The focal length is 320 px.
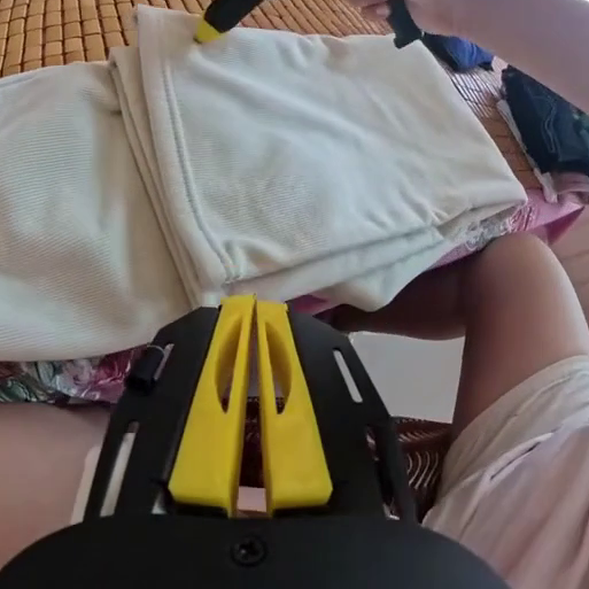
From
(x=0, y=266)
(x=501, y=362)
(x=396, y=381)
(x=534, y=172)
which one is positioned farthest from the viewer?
(x=396, y=381)

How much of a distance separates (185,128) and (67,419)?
0.28 meters

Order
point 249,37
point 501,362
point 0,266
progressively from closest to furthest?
point 0,266 < point 249,37 < point 501,362

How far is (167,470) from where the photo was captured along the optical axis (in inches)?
2.39

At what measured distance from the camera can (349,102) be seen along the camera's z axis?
1.090 feet

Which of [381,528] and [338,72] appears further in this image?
[338,72]

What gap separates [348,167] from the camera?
30.5 cm

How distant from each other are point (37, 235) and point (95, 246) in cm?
4.6

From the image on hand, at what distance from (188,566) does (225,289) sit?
0.20 m

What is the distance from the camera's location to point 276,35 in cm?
30.4

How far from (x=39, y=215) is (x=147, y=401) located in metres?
0.20

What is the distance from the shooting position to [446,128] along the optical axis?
384 mm

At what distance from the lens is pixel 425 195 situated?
0.34m

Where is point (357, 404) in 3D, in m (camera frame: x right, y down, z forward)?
(0.017, 0.028, 0.081)

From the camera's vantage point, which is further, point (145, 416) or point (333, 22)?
point (333, 22)

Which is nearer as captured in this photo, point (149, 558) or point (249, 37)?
point (149, 558)

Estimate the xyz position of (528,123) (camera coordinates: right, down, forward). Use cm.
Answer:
(57.4, -40.6, 60.5)

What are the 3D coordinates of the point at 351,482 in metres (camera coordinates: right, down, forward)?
(0.013, 0.041, 0.063)

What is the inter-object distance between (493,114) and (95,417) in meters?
0.97

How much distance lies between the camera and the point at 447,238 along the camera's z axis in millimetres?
365

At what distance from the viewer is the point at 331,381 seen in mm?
87

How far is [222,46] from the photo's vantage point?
26.7 centimetres

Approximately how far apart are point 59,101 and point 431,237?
39.0 cm
